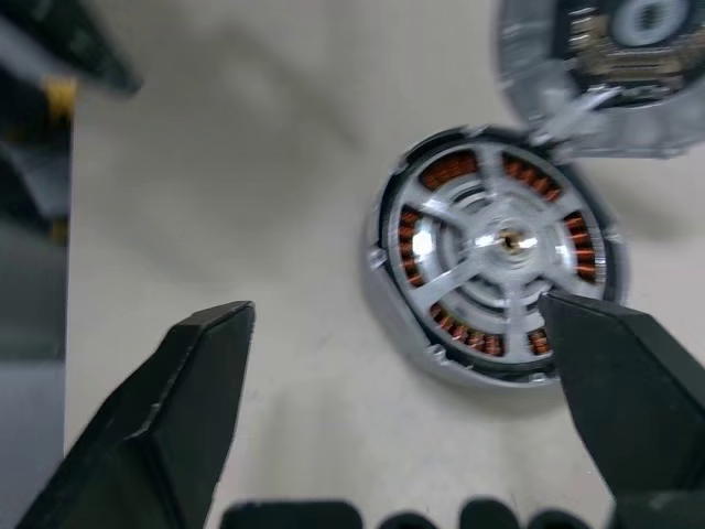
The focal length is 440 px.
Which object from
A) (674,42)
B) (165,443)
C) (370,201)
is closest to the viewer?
(165,443)

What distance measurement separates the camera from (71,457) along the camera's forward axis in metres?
0.055

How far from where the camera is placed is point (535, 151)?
16.4cm

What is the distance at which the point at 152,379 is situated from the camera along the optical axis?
6.6cm

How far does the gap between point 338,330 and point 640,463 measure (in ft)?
0.354

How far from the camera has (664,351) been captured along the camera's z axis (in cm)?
7.0

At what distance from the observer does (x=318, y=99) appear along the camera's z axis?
0.191 metres

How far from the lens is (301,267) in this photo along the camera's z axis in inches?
6.61

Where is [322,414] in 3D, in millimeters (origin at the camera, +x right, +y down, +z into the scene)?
(-9, 53, 153)

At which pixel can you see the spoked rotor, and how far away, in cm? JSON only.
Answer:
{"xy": [501, 245], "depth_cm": 15.9}

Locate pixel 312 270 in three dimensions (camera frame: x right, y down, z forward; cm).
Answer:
(-1.4, 0.2, 16.8)

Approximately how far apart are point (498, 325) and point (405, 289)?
3.5cm

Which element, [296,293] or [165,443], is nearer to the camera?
[165,443]

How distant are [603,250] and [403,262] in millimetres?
80

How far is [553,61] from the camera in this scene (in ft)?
0.462

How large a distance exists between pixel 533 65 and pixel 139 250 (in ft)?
0.497

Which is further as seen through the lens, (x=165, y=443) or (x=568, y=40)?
(x=568, y=40)

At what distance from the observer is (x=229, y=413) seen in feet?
0.278
